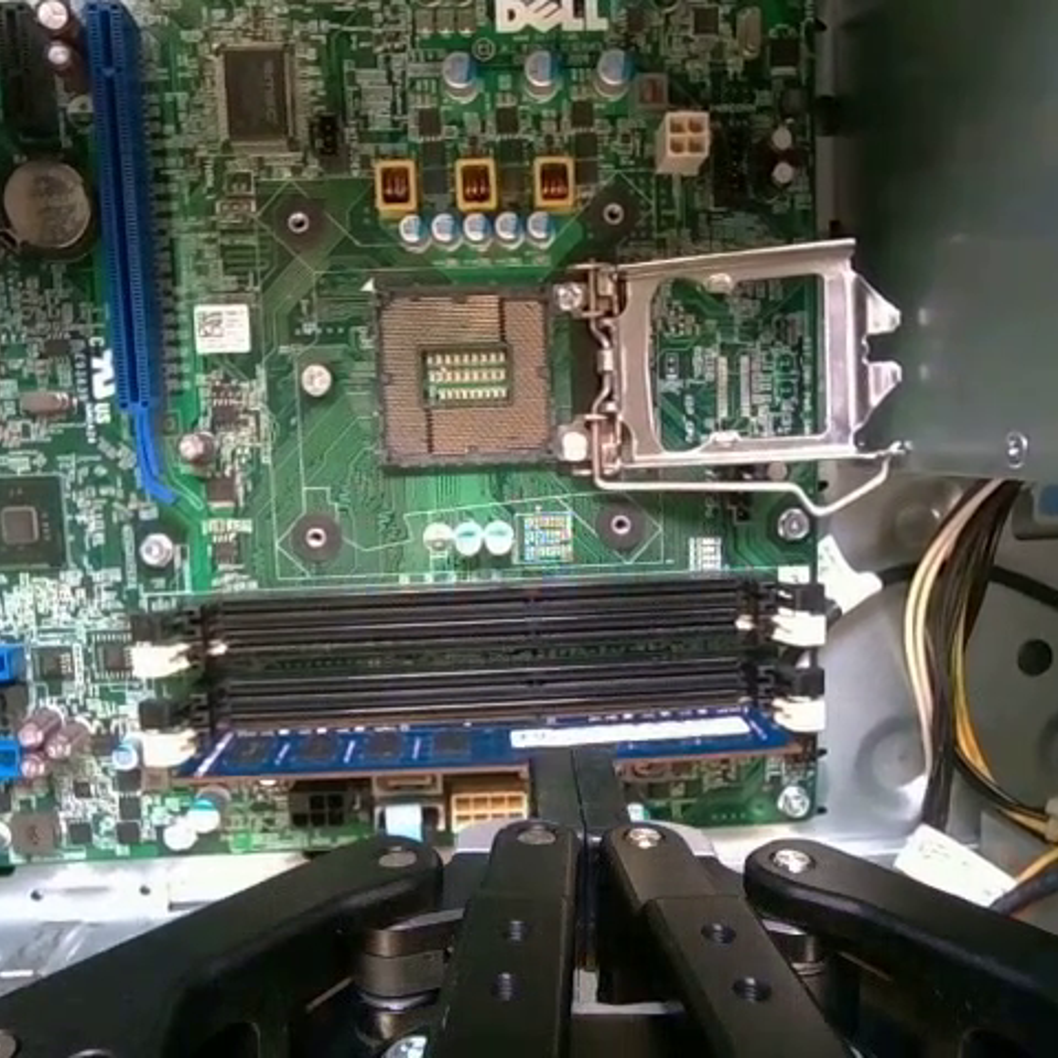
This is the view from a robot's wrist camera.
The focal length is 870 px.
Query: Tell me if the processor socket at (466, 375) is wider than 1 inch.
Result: yes
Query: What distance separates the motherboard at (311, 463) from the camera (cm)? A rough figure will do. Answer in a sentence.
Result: Looking through the camera, the motherboard at (311, 463) is about 21 centimetres away.
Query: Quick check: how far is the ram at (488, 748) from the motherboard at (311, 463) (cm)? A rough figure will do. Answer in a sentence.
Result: In the real scene, the ram at (488, 748) and the motherboard at (311, 463) are separated by 8 centimetres, point to point.
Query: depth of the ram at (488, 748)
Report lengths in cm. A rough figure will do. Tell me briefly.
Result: The depth of the ram at (488, 748) is 20 centimetres.
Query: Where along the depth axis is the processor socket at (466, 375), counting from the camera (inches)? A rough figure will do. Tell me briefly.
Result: The processor socket at (466, 375) sits 8 inches from the camera.
